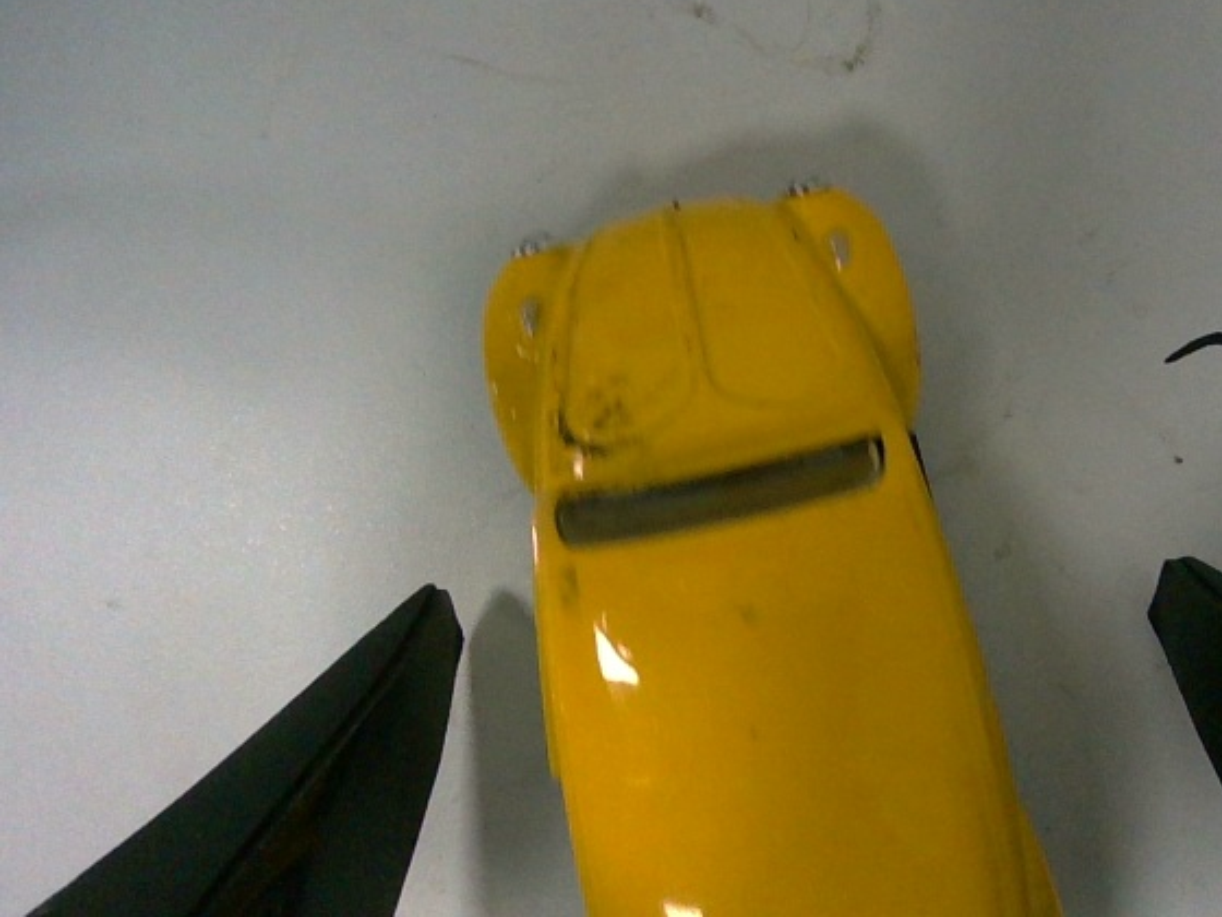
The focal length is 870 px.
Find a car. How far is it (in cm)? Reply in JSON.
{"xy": [743, 592], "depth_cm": 7.8}
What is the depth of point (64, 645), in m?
0.108
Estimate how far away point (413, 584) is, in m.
0.107
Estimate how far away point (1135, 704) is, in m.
0.104
